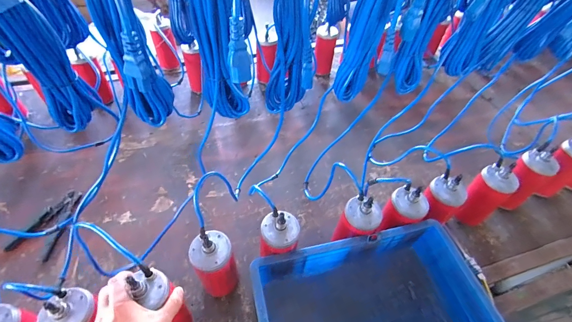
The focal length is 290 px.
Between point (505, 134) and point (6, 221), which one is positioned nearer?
point (6, 221)

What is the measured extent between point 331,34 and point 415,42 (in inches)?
21.72

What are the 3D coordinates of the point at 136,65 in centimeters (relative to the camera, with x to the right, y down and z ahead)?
(-15.6, -10.0, 30.5)

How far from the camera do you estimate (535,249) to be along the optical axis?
71.3cm

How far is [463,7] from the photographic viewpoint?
1.844 feet

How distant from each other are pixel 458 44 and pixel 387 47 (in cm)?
26.6

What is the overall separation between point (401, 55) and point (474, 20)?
150mm

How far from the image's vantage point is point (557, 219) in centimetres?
79.1

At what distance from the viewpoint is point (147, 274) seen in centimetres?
44.5

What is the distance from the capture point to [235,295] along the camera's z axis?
2.073 ft

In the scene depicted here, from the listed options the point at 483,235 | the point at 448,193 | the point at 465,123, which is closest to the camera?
the point at 448,193

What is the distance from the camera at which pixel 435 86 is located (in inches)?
49.98

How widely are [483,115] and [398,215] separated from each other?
70.9 centimetres

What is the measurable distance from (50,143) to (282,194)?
0.651 m

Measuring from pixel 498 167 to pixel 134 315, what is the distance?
2.519 feet

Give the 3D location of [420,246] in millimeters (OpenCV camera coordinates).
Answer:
(301, 192, 651)

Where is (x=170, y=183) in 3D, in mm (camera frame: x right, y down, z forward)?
(-317, 61, 800)

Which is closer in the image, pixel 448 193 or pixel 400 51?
pixel 400 51

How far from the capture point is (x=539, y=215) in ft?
2.590

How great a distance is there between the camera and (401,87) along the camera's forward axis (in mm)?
608

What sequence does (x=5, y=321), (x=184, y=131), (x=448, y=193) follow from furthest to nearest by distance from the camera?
(x=184, y=131)
(x=448, y=193)
(x=5, y=321)

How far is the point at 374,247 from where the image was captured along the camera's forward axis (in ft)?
1.942

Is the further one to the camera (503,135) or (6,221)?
(503,135)
